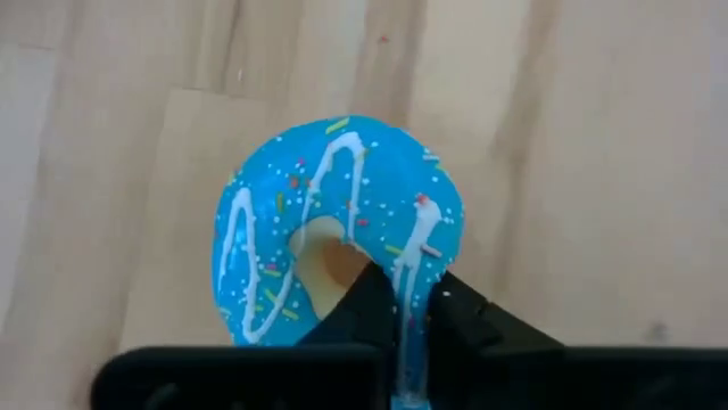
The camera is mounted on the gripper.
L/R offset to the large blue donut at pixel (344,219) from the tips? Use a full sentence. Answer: The sideways correction needed to align the end effector with the large blue donut at pixel (344,219) is 1.6 cm left.
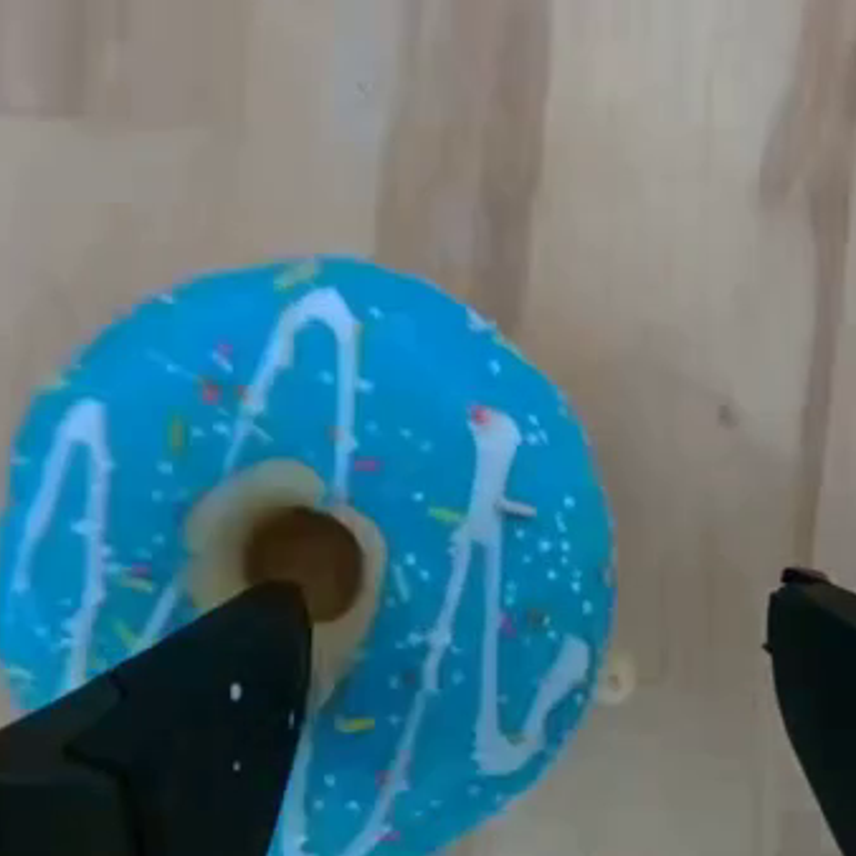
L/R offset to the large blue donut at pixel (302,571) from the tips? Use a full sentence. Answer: The sideways correction needed to align the end effector with the large blue donut at pixel (302,571) is 3.0 cm left.
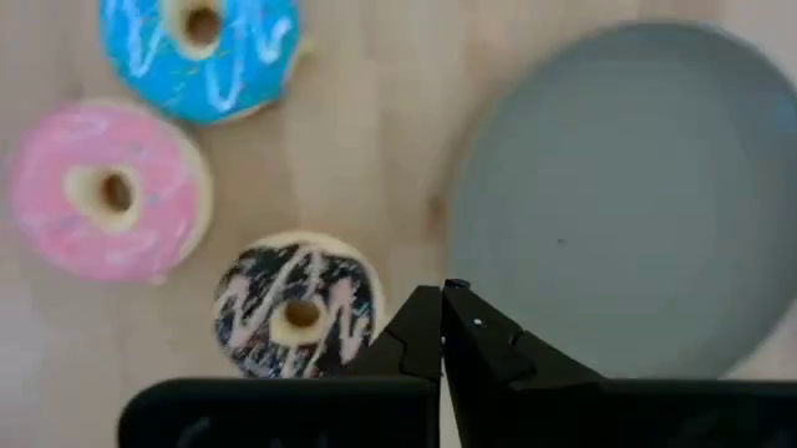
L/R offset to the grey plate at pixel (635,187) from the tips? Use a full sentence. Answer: The sideways correction needed to align the end effector with the grey plate at pixel (635,187) is 13.1 cm right.
